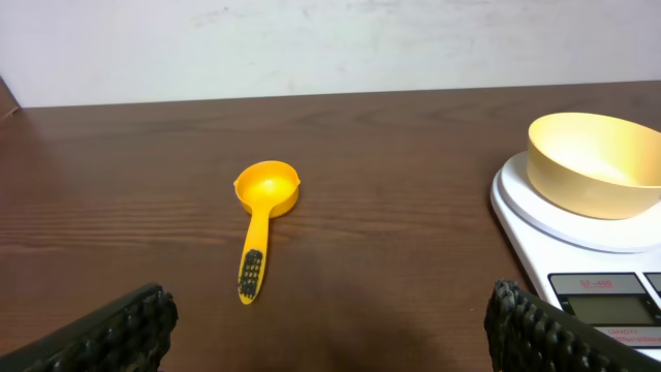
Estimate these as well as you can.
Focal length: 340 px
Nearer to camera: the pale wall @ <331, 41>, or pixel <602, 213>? pixel <602, 213>
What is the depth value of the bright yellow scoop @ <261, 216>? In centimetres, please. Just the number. 32.0
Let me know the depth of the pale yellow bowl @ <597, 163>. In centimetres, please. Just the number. 31.6
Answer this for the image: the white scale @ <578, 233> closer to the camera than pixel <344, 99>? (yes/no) yes
